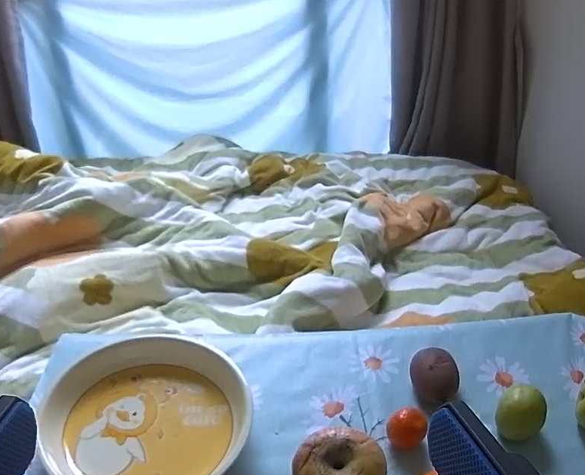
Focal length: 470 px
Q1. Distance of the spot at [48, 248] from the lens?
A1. 0.907 m, roughly.

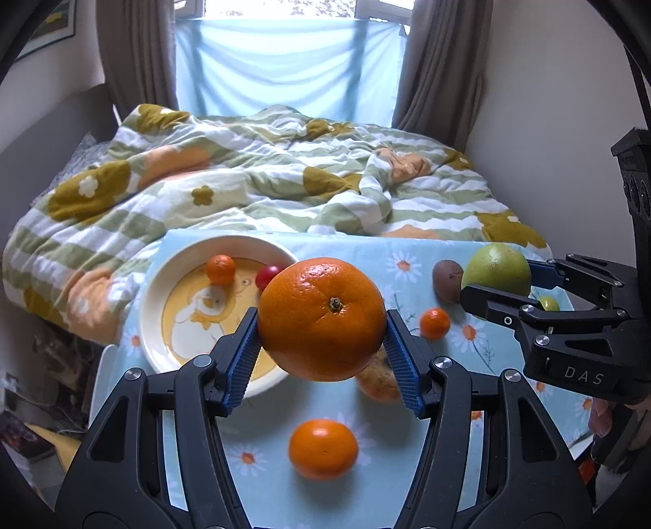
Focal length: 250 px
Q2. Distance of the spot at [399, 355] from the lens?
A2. 0.088 m, roughly.

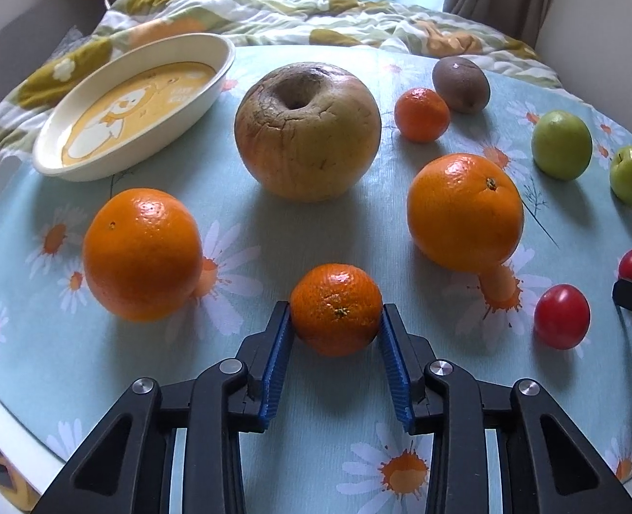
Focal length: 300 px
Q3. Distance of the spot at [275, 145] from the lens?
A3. 0.116 m, roughly.

